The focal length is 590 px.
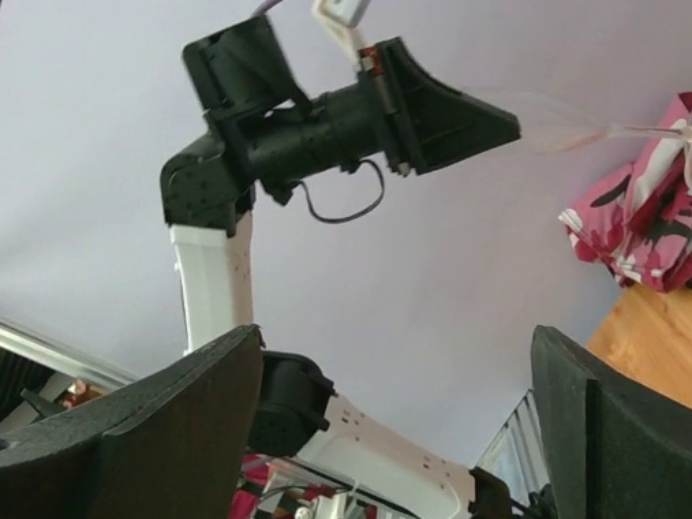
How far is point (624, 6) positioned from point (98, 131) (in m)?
0.74

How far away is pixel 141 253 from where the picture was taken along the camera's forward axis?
3.074 feet

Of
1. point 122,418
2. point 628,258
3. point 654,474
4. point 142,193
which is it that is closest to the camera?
point 654,474

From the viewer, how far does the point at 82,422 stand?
0.09 m

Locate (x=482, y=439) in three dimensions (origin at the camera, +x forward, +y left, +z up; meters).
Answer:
(0.989, -0.237, -0.309)

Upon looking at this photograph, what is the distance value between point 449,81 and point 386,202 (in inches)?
7.64

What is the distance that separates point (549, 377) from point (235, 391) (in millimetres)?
67

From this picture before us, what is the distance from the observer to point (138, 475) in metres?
0.09

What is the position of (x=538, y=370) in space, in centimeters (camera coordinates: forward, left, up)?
(13.3, -4.5, -2.6)

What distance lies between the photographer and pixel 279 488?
40.12 inches

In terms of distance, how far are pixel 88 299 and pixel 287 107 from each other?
63.9cm

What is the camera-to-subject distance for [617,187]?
2.485ft

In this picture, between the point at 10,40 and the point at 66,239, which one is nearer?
the point at 10,40

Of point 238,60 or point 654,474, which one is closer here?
point 654,474

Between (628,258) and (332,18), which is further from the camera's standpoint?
(628,258)

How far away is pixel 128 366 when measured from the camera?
3.316 ft

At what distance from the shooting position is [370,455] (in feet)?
1.97

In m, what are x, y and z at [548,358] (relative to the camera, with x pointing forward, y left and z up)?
(0.122, -0.044, -0.021)

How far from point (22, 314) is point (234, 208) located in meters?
0.67

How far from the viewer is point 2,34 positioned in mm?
842

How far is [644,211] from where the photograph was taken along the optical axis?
72.1 centimetres

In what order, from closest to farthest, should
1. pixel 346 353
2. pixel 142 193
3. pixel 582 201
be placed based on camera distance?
pixel 582 201 < pixel 142 193 < pixel 346 353

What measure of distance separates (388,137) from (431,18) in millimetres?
413
